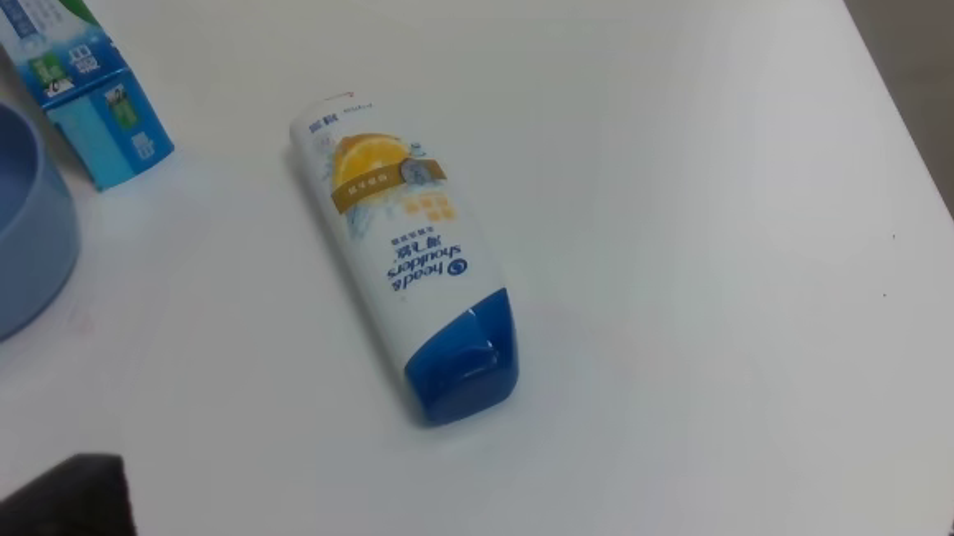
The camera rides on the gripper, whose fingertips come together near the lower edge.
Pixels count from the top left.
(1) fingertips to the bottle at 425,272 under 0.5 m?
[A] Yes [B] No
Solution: A
